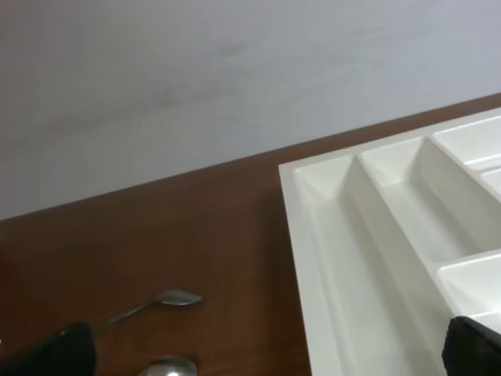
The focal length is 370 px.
Would panning the wrist camera slightly right bring the spoon seen at column 171, row 373 nearer the image centre?
=> no
From the camera's view, which way, left or right, would the gripper need to slide to meet the spoon seen at column 171, row 373?
=> left
